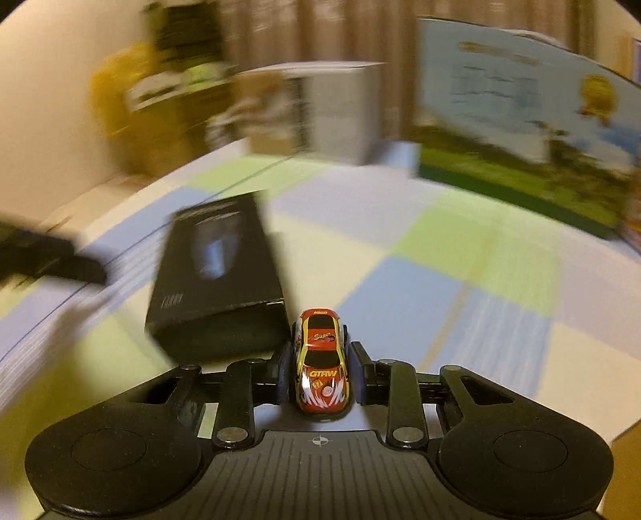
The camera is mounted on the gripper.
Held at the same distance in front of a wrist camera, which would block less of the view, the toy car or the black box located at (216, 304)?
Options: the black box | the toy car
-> the toy car
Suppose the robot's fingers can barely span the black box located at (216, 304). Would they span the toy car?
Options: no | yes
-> yes
